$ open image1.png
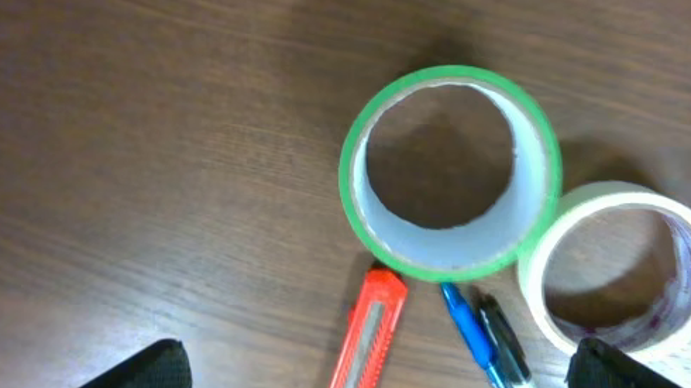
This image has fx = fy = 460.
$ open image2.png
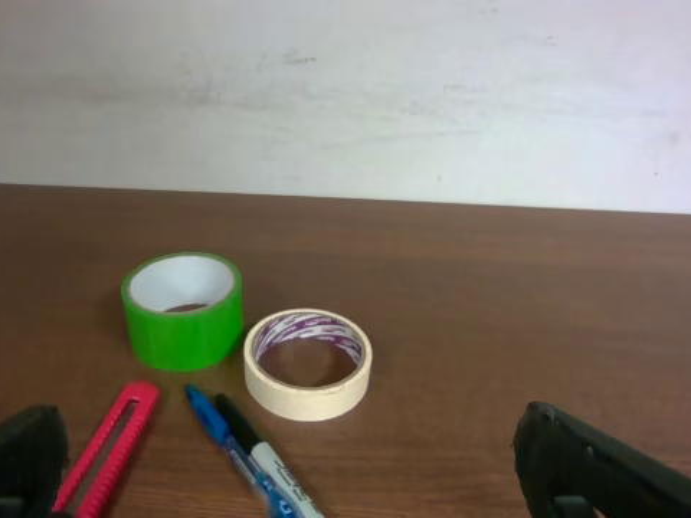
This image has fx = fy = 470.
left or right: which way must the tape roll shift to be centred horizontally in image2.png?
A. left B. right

B.

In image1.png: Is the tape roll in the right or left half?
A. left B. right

B.

